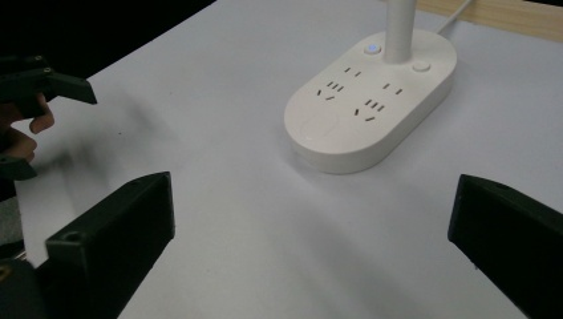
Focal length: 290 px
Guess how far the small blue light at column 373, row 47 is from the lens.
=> 28.1 cm
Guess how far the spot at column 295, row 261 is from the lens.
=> 21.2 cm
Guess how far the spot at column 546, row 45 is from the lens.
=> 27.0 cm
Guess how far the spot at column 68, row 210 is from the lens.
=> 30.2 cm
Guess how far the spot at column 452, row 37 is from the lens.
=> 31.0 cm
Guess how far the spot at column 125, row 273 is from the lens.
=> 6.8 cm
